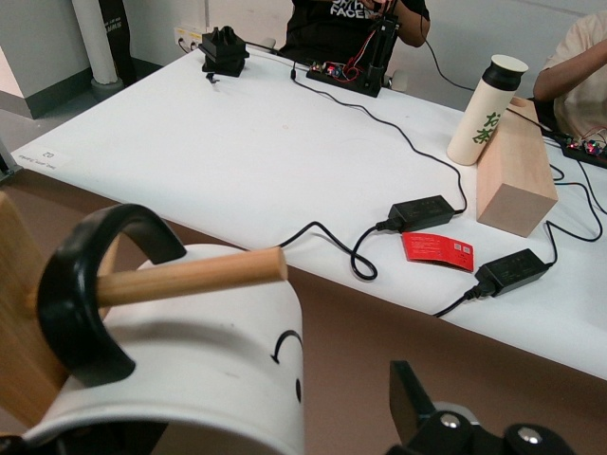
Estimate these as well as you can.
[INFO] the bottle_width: 0.065 m
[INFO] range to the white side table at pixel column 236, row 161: 0.673 m
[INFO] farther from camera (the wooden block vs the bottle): the bottle
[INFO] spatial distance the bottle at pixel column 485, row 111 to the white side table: 0.484 m
